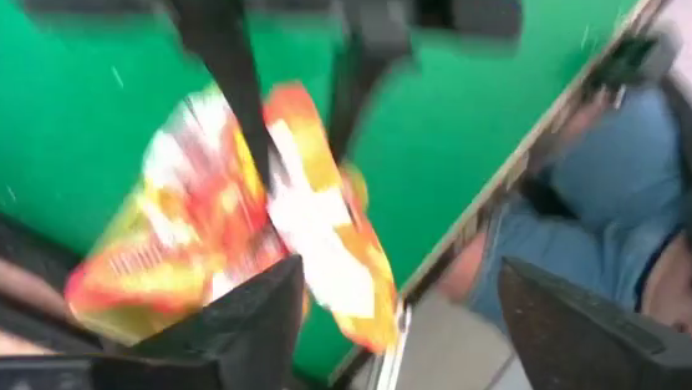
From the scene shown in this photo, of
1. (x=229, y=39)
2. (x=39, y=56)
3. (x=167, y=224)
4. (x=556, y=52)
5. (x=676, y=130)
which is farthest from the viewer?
(x=676, y=130)

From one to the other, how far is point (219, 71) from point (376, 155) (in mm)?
206

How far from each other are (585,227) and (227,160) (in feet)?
2.019

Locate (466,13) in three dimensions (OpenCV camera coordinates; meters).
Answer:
(0.054, -0.082, 0.180)

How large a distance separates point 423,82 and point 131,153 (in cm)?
24.3

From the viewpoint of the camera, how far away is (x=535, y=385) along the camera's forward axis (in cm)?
8.5

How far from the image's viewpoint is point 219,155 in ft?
0.717

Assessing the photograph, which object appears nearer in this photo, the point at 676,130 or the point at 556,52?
the point at 556,52

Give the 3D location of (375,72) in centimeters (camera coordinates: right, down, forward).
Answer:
(1.3, -5.5, 18.1)

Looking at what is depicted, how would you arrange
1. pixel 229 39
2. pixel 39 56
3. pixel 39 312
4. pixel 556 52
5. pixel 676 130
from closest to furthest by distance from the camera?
pixel 229 39 → pixel 39 56 → pixel 39 312 → pixel 556 52 → pixel 676 130

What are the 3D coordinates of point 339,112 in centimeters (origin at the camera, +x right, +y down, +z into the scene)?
(-0.3, -3.9, 19.5)

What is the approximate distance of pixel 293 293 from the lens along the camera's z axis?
0.308 feet

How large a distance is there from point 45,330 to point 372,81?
31.6 cm

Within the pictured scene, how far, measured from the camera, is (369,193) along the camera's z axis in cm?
36.7

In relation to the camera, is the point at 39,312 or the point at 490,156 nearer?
the point at 39,312

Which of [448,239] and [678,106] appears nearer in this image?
[448,239]

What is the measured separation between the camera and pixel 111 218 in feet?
1.055

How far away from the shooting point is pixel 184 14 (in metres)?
0.161

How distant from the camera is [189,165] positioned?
0.220m

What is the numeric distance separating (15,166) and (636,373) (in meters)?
0.371

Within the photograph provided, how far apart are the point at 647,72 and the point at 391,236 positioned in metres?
0.297

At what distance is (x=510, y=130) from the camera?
384 mm

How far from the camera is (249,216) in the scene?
220 millimetres
